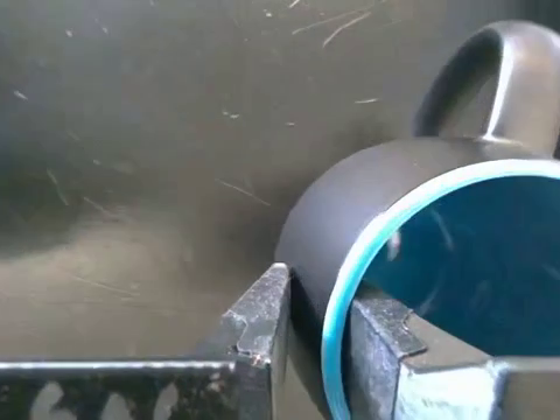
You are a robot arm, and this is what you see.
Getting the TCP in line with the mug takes 55 millimetres right and 8 millimetres up.
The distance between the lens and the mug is 130 millimetres.
